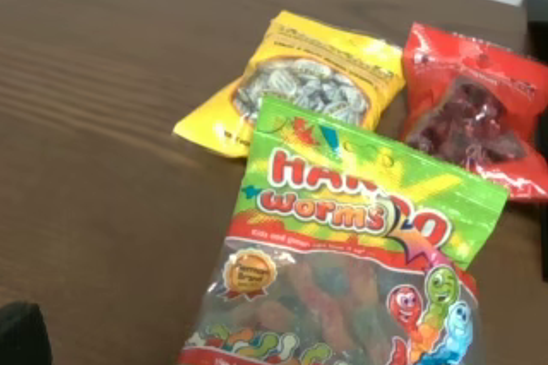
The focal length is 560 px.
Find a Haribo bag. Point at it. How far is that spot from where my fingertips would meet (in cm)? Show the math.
Where the fingertips would meet: at (293, 335), depth ≈ 9.5 cm
Haribo bag: at (331, 359), depth ≈ 23.2 cm
Forward = object depth − fingertip depth = 23.2 − 9.5 = 13.7 cm
Right of the fingertips ≈ 1.5 cm
Down from the fingertips ≈ 5.8 cm
Distance = √(forward² + right² + down²) = √(13.7² + 1.5² + 5.8²) = 15.0 cm
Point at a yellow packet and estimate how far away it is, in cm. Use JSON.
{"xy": [322, 67], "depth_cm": 37.3}
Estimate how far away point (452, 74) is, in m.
0.380
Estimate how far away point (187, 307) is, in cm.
26.1
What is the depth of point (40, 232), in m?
0.278
